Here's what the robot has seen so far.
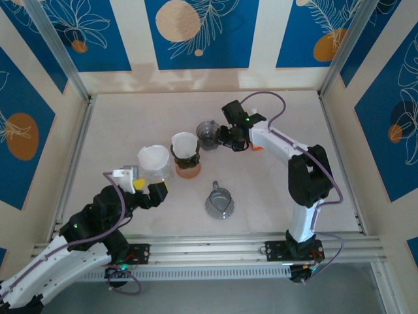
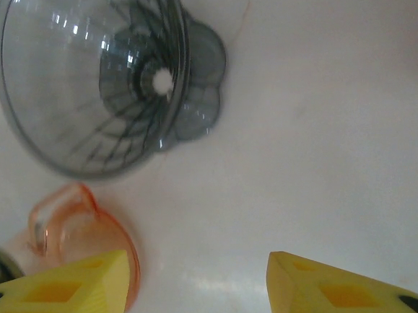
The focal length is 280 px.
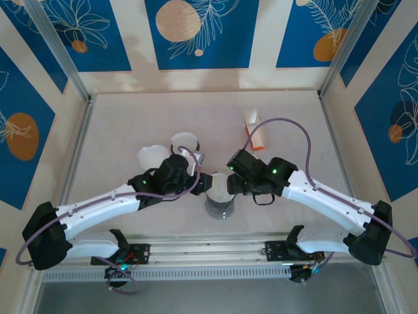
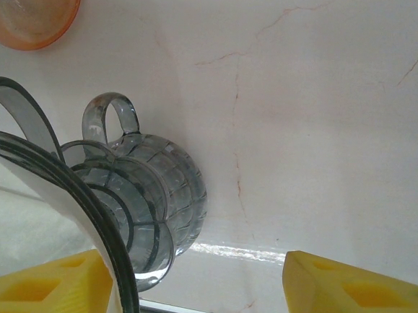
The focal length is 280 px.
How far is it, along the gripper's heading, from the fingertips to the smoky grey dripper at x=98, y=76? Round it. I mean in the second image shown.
10 centimeters

